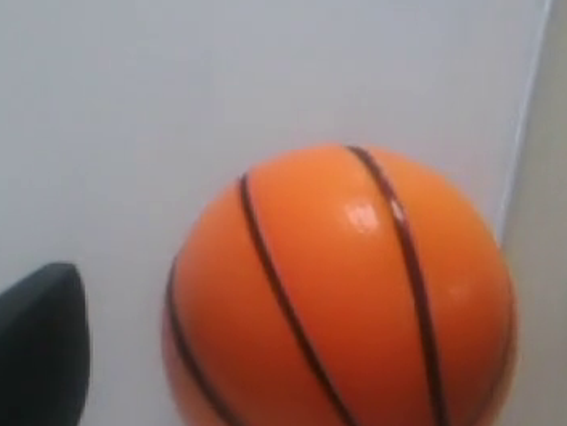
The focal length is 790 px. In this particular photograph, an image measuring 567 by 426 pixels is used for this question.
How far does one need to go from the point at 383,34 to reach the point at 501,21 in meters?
0.026

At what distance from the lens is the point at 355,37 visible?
6.58 inches

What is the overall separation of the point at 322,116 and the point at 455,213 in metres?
0.055

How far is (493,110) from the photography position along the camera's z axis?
0.165 metres

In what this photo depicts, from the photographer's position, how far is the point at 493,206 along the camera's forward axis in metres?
0.163

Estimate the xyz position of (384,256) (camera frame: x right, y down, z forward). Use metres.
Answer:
(0.014, 0.006, 0.110)

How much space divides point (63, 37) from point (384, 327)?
0.102 metres

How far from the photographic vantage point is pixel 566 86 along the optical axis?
0.166 m

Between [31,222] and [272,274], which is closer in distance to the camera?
[272,274]

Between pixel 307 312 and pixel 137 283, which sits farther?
pixel 137 283

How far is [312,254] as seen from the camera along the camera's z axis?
110mm

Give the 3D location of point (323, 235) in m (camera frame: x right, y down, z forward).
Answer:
(0.006, 0.003, 0.111)

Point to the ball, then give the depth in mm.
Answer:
[338,328], 107 mm

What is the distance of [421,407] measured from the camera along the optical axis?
0.358 feet

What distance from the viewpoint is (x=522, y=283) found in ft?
0.532

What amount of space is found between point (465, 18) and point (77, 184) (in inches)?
3.51

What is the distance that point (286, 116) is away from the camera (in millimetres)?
166

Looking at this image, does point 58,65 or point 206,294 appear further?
point 58,65
